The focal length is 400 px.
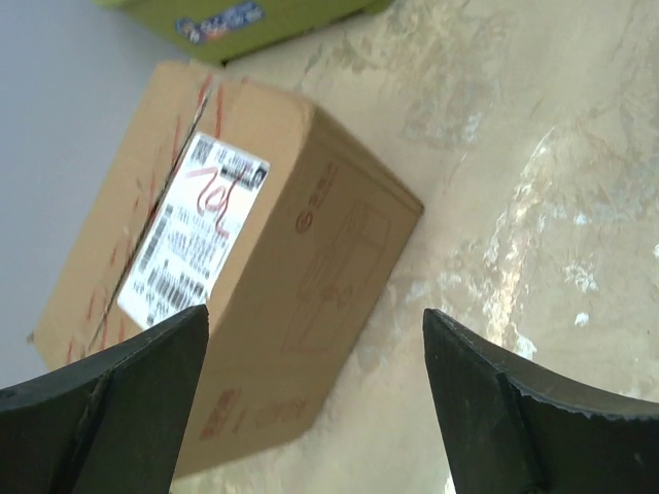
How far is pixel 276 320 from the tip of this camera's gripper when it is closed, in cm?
12.9

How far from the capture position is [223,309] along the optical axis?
9.07 inches

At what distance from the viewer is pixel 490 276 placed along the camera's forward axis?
33.6 cm

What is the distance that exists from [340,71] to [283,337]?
0.331m

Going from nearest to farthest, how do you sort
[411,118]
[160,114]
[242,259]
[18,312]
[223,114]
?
[242,259]
[223,114]
[160,114]
[411,118]
[18,312]

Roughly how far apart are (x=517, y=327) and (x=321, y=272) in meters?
0.164

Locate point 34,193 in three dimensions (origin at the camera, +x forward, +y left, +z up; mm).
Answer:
(507, 386, 72)

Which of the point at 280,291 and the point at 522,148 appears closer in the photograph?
the point at 280,291

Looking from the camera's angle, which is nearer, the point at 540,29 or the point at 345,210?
the point at 345,210

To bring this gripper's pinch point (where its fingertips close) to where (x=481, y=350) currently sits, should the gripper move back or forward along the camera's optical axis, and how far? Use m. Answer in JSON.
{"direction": "back", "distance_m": 0.048}

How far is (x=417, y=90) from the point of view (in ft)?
1.347

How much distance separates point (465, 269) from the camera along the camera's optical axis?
348 mm

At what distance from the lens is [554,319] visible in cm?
30.6

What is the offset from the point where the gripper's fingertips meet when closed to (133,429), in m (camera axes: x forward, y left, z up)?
(-0.055, 0.039, -0.018)

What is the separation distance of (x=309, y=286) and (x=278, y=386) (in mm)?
87

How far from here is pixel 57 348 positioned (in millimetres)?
301

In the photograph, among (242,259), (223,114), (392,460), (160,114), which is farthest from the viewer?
(392,460)

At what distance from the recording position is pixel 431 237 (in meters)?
0.370

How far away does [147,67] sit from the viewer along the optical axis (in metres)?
0.592

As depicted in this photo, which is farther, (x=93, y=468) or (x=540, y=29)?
(x=540, y=29)

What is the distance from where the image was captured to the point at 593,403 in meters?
0.065

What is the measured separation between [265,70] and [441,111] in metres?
0.268

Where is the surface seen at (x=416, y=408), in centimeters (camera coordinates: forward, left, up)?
(34.4, -6.9, -13.6)

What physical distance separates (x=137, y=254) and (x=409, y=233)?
8.98 inches

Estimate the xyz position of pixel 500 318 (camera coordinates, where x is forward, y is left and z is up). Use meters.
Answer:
(0.325, -0.134, -0.055)

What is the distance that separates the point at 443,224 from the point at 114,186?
277mm

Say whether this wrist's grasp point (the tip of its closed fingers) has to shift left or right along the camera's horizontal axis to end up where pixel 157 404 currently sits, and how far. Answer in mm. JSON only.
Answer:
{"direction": "left", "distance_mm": 39}
